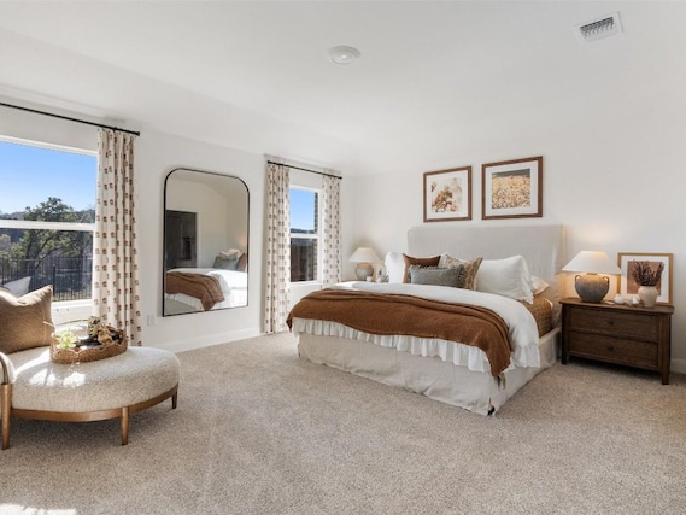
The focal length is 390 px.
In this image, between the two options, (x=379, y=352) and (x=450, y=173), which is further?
(x=450, y=173)

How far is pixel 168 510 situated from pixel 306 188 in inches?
175

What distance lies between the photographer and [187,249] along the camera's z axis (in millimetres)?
4308

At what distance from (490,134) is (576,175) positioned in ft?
3.55

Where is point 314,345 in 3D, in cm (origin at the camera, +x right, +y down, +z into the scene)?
(-28, 85, 377)

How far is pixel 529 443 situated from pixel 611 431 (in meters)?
0.59

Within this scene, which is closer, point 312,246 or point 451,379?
point 451,379

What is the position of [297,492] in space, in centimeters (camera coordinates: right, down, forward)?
(-21, 108, 178)

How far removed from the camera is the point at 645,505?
1.68 metres

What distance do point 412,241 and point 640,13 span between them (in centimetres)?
331

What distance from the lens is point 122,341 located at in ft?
8.63

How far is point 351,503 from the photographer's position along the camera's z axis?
5.61ft

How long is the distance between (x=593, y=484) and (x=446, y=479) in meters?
0.69

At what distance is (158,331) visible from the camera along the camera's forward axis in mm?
4120

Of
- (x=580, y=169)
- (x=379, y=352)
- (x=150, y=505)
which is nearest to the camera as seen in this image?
(x=150, y=505)

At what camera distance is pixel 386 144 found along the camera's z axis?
545 centimetres

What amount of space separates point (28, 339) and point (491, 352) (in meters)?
3.07

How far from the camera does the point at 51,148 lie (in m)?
3.49

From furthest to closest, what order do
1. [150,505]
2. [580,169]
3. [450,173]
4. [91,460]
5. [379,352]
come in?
[450,173] > [580,169] > [379,352] > [91,460] > [150,505]

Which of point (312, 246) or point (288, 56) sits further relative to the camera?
point (312, 246)

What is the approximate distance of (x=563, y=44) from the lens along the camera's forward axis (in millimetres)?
2822

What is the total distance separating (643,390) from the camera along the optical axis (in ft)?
9.89

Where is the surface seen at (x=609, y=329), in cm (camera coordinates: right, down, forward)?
(236, 64, 341)
